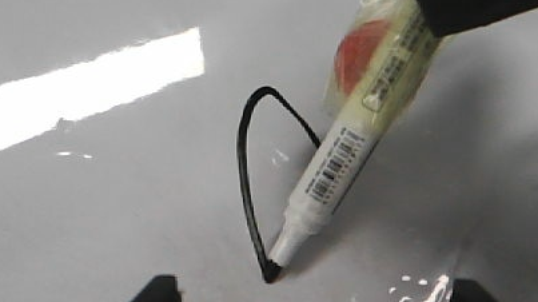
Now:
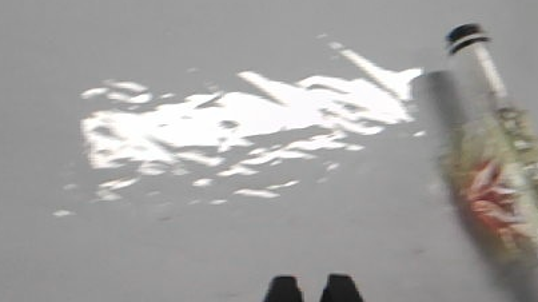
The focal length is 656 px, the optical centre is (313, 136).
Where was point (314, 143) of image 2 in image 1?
out of view
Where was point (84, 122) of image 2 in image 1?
out of view
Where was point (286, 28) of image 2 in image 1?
out of view
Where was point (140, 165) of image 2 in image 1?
out of view
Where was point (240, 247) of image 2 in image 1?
out of view
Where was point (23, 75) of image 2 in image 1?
out of view
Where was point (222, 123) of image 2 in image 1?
out of view
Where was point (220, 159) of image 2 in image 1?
out of view
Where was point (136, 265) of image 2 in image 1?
out of view
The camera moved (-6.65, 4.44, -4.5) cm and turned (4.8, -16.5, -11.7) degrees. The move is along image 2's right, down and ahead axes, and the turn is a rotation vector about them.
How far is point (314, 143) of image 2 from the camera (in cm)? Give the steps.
In image 1: out of view, so can't triangulate
Depth ≈ 22.7 cm
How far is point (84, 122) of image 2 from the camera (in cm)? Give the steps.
In image 1: out of view, so can't triangulate
Depth ≈ 21.2 cm
